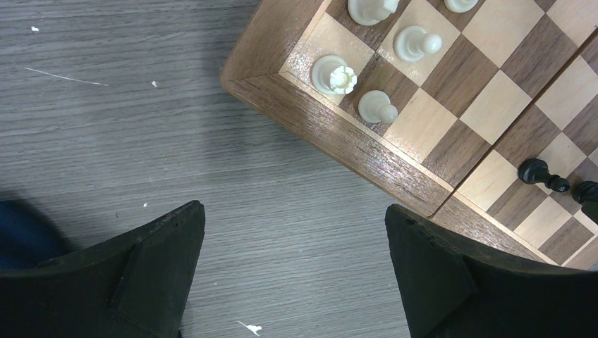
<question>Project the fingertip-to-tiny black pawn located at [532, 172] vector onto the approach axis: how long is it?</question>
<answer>2.7cm</answer>
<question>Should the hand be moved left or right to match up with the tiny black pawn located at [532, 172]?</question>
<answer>Right</answer>
